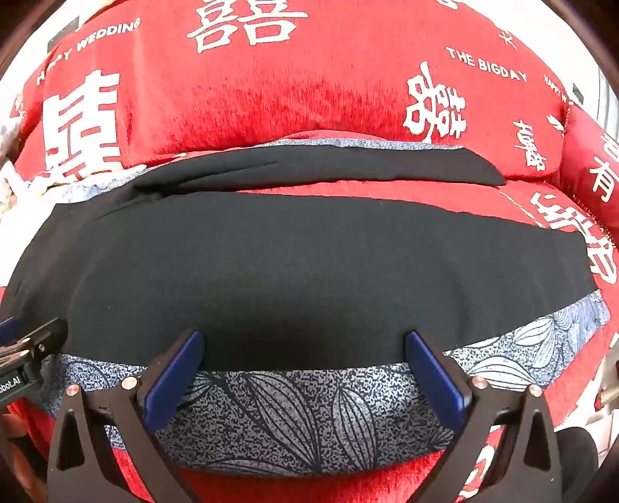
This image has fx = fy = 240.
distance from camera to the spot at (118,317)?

0.112 m

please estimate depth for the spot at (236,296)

0.126 m

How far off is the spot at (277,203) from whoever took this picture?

0.177 m

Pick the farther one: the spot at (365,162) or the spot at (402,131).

The spot at (402,131)

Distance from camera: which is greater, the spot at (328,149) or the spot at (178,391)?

The spot at (328,149)

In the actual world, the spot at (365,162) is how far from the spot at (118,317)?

0.280 m

